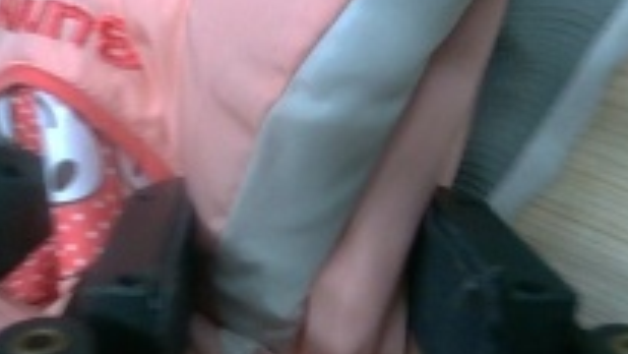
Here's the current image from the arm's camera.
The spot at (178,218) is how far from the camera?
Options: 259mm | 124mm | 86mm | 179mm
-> 86mm
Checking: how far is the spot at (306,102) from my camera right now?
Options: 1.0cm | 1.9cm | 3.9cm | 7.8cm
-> 7.8cm
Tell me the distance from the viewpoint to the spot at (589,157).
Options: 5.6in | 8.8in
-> 5.6in
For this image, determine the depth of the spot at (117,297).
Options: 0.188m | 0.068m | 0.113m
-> 0.068m
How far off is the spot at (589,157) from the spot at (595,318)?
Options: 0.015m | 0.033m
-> 0.033m
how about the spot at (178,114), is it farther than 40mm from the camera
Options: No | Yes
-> Yes
